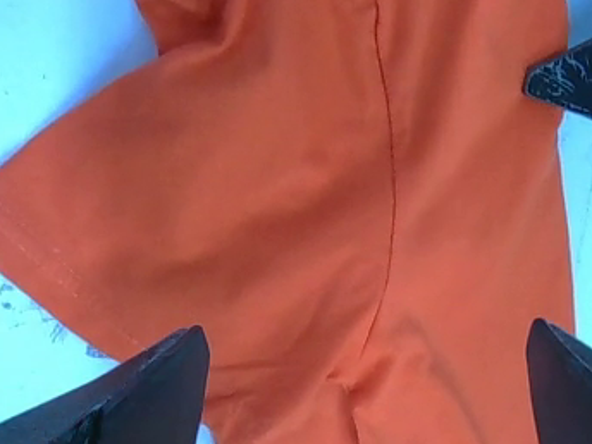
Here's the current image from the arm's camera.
The point at (83, 33) lies at roughly 25 cm from the camera.
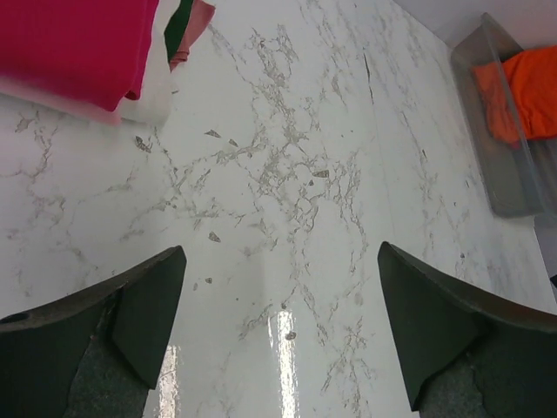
The point at (144, 365) lies at roughly 11 cm from the camera.
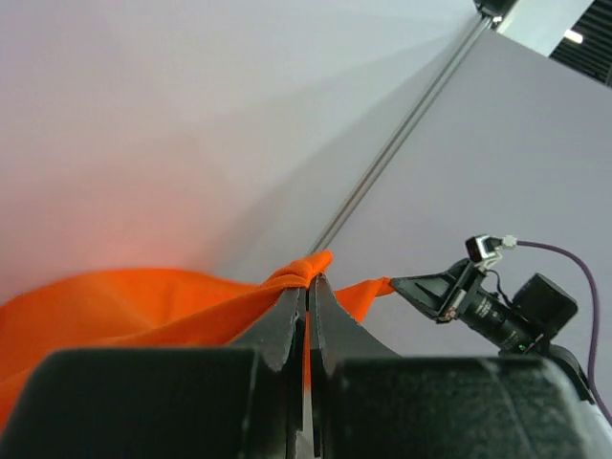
The point at (551, 94) lies at roughly 77 cm from the camera.
